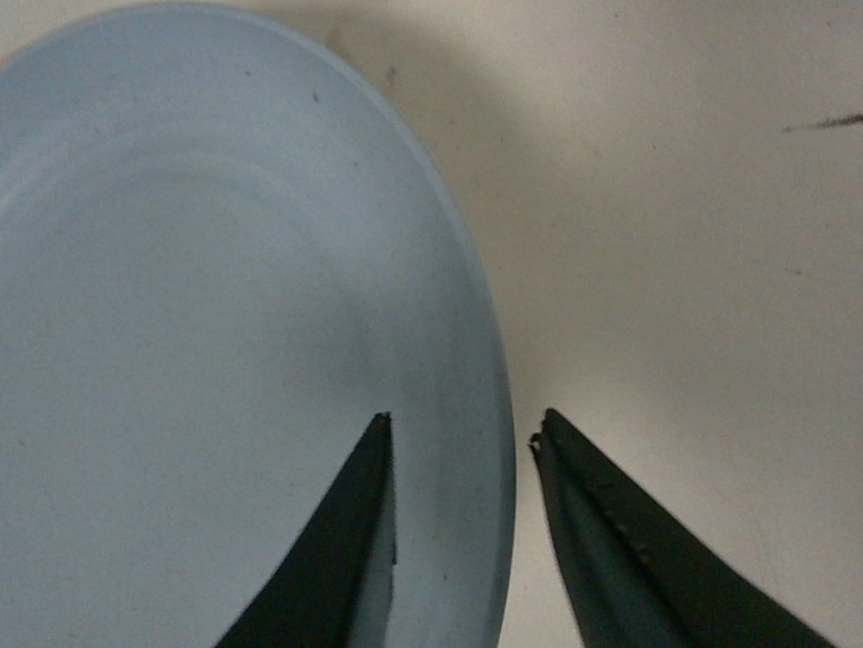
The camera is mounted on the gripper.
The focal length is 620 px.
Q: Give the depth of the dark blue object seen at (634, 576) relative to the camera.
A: Seen from the camera, the dark blue object seen at (634, 576) lies at a depth of 7.1 centimeters.
